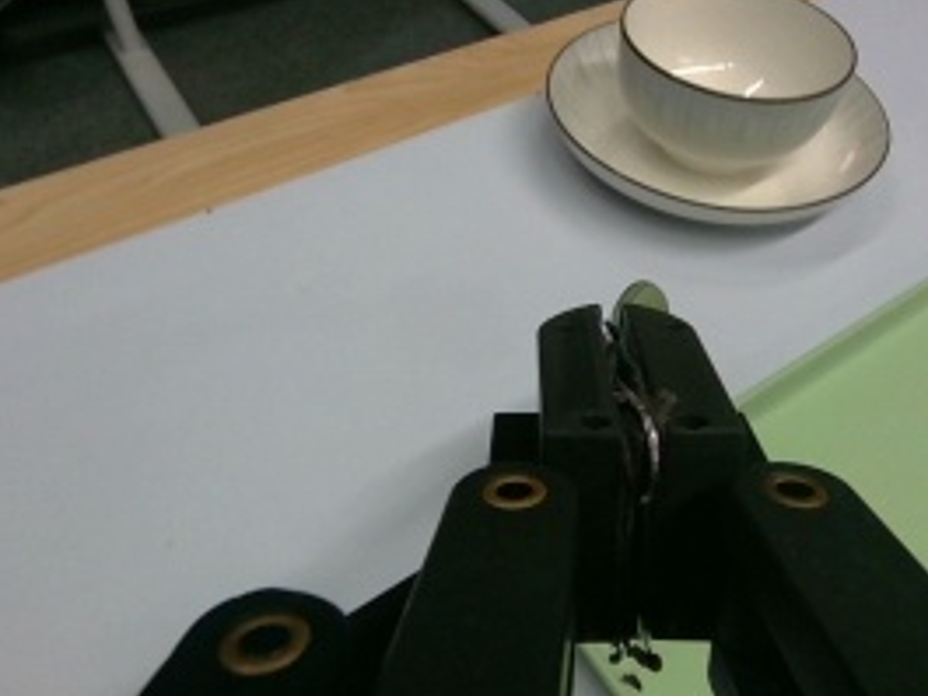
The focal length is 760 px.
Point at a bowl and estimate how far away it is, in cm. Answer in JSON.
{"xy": [737, 57], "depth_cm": 40.9}
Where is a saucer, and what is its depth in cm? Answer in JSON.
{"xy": [856, 152], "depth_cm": 39.2}
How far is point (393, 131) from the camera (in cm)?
45.3
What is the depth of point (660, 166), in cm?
40.2
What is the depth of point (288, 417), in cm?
29.6
